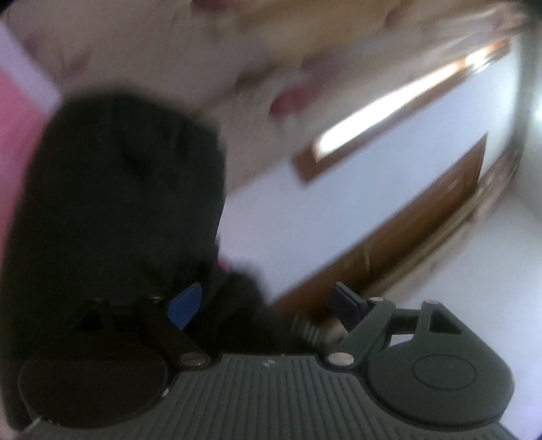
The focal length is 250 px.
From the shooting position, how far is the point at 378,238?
3.870 ft

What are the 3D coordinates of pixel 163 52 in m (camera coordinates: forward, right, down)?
(0.352, -0.186, -0.311)

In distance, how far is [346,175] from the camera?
2.662 feet

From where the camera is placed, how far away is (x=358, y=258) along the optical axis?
1.22 meters

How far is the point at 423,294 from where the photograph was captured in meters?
1.53

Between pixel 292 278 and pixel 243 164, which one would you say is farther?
pixel 292 278

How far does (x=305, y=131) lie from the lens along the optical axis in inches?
23.59

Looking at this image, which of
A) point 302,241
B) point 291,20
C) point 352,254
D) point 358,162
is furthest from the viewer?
point 352,254

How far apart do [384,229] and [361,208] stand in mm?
291

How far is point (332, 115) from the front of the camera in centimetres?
58.9

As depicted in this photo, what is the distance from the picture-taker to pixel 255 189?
70.6 cm

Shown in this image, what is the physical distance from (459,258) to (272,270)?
4.966 feet

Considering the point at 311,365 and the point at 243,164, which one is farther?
the point at 243,164

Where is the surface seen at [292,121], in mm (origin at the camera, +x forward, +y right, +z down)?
(549, 60, -240)

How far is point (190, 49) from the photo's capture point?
0.37m

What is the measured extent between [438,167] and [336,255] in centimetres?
68.1

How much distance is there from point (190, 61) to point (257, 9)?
0.16 metres

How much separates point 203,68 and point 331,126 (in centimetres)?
36.6

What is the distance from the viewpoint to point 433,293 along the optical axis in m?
1.49

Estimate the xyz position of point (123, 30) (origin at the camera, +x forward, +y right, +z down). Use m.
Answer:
(0.286, -0.247, -0.337)

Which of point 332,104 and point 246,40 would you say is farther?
point 332,104

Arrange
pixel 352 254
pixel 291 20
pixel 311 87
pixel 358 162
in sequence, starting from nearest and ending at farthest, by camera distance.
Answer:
pixel 291 20 → pixel 311 87 → pixel 358 162 → pixel 352 254

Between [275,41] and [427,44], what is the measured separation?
1.511ft
